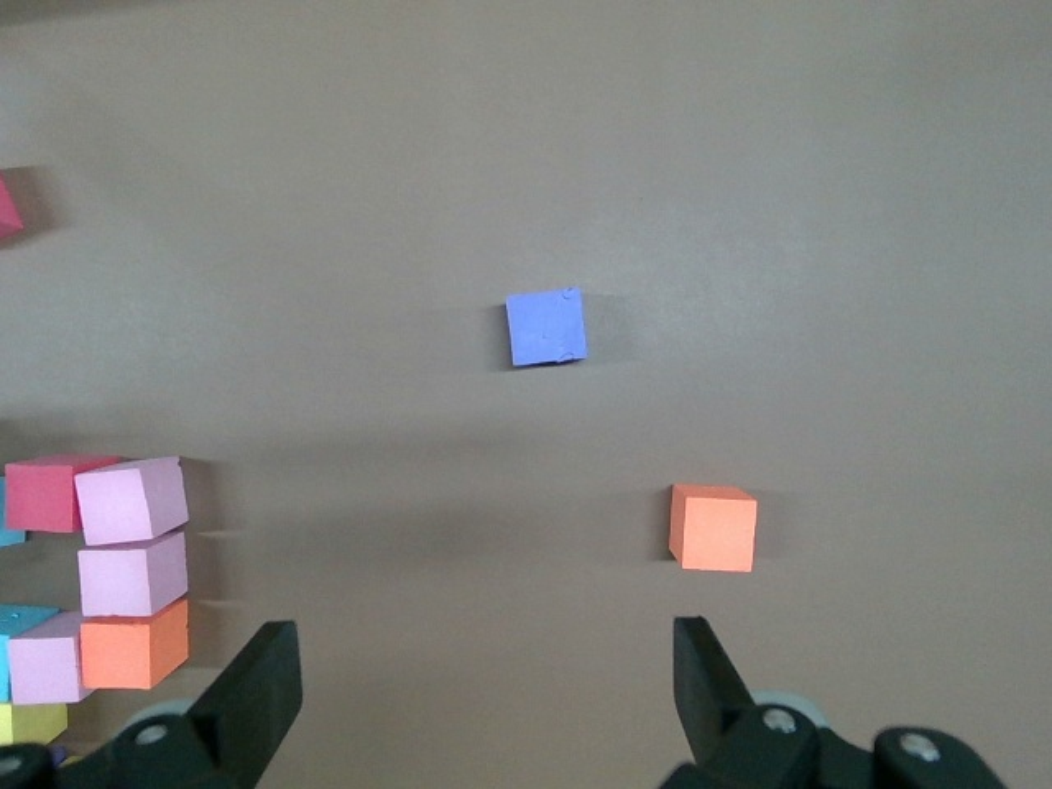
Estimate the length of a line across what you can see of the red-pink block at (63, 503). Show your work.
Actual size ≈ 6.6 cm
Edges: (63, 456), (63, 531)
Size in pixels = 531 - 456 = 75 px
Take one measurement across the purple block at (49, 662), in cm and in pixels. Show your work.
Actual size ≈ 7.0 cm
Edges: (46, 621), (52, 702)
Size in pixels = sqrt((52 - 46)^2 + (702 - 621)^2) = 81 px
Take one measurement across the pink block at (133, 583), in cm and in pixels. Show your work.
Actual size ≈ 6.4 cm
Edges: (131, 543), (136, 615)
Size in pixels = sqrt((136 - 131)^2 + (615 - 543)^2) = 72 px
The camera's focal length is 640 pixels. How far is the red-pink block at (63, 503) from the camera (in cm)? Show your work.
Depth = focal length * actual size / size in pixels = 640 * 6.6 / 75 = 56.3 cm
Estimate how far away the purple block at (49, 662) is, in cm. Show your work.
Depth = focal length * actual size / size in pixels = 640 * 7.0 / 81 = 55.3 cm
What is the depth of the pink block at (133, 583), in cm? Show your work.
Depth = focal length * actual size / size in pixels = 640 * 6.4 / 72 = 56.9 cm
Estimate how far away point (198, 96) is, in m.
0.58
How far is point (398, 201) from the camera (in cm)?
58.1
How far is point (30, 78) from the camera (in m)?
0.58
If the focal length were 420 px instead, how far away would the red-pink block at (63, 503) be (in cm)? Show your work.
Depth = focal length * actual size / size in pixels = 420 * 6.6 / 75 = 37.0 cm
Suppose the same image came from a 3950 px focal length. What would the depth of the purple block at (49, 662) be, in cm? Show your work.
Depth = focal length * actual size / size in pixels = 3950 * 7.0 / 81 = 341.4 cm
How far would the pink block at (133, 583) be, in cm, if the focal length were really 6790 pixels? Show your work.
Depth = focal length * actual size / size in pixels = 6790 * 6.4 / 72 = 603.6 cm
